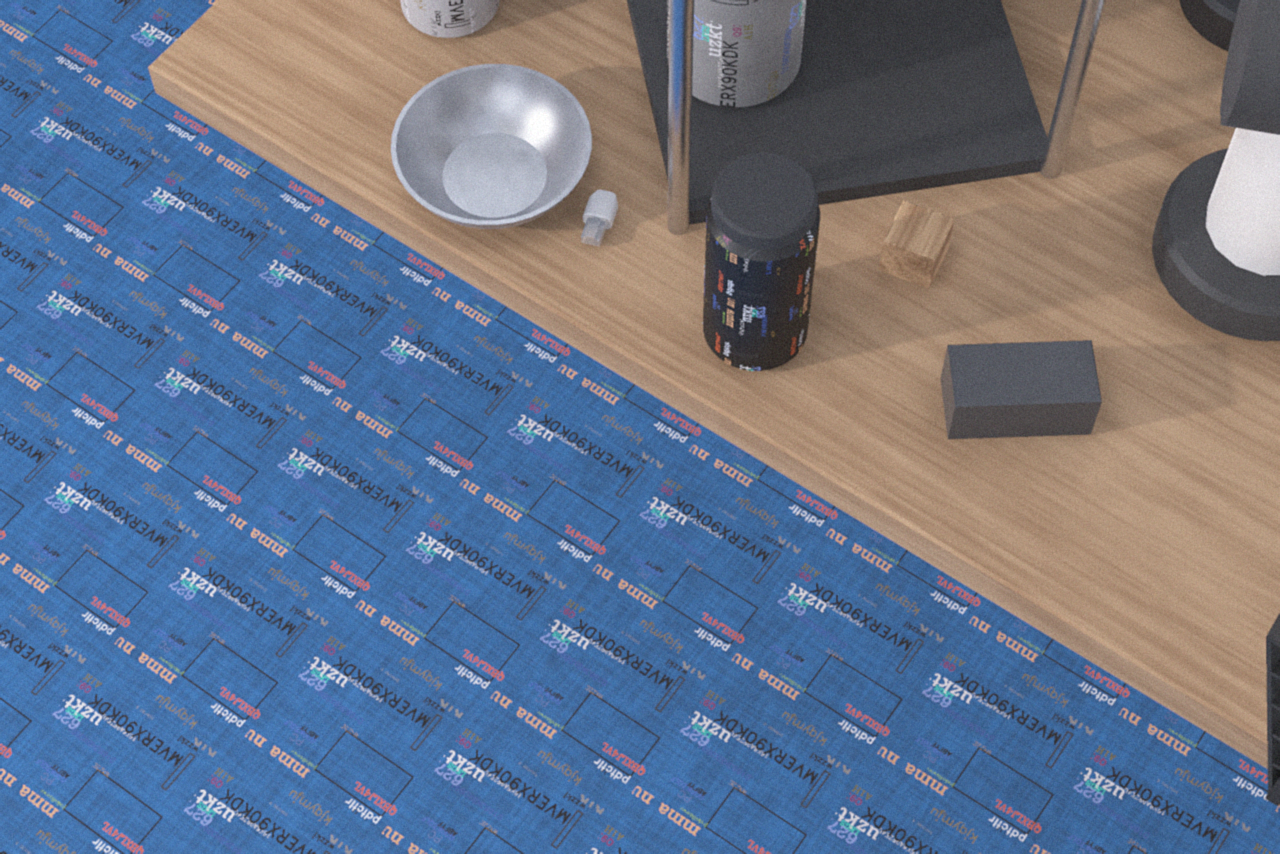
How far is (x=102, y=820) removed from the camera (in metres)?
2.063

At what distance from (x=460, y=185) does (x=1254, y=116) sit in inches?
18.89

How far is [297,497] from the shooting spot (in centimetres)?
223.1

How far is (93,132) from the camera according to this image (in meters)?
2.460

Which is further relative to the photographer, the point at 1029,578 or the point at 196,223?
the point at 196,223

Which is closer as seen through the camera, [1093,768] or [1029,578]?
[1029,578]

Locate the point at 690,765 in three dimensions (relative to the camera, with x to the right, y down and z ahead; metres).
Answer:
(0.047, 0.316, 2.087)

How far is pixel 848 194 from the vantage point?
1.370 m

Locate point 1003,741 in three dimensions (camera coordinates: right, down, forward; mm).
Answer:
(341, 295, 2097)

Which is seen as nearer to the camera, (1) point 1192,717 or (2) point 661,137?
(1) point 1192,717

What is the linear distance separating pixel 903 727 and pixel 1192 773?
270mm

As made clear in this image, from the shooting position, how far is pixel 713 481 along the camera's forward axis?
223.7cm

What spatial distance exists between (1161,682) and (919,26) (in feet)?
1.506

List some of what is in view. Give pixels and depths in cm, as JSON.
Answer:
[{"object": "block", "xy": [1020, 389], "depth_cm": 126.2}]

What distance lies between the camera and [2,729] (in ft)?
6.917

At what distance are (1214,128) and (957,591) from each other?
84.9cm

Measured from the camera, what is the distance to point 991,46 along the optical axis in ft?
4.654

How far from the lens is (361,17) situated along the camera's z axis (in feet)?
4.761
